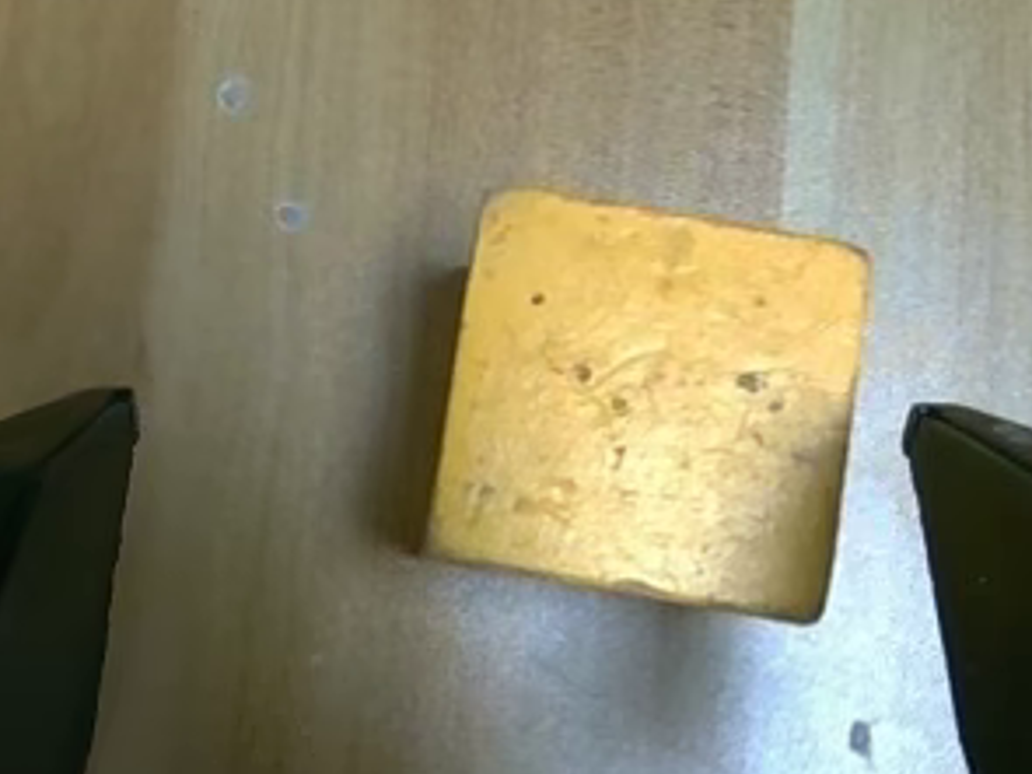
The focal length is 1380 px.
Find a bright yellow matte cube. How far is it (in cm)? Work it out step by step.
Pixel: (655, 376)
Edges: (457, 371), (847, 436)
Size in the image = √((847 − 457)² + (436 − 371)²) = 395 px
Actual size ≈ 3.8 cm
Depth = focal length × actual size / size in the image = 1380 × 3.8 / 395 = 13.3 cm
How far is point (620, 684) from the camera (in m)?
0.165
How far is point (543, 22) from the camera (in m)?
0.178
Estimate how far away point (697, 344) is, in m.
0.133
